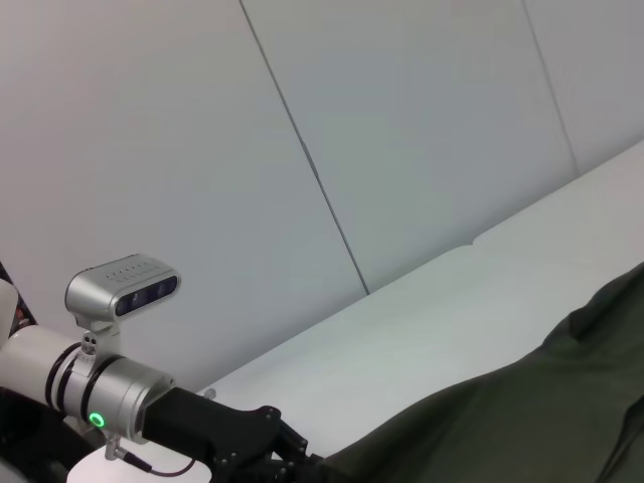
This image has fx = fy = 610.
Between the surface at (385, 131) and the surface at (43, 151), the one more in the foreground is the surface at (43, 151).
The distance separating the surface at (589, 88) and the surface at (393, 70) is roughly 32.0 cm.
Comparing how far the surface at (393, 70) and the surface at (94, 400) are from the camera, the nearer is the surface at (94, 400).
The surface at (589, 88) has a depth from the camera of 93.7 cm.
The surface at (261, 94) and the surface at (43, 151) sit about 27.4 cm from each other.
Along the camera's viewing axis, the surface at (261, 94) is 80.0 cm out.
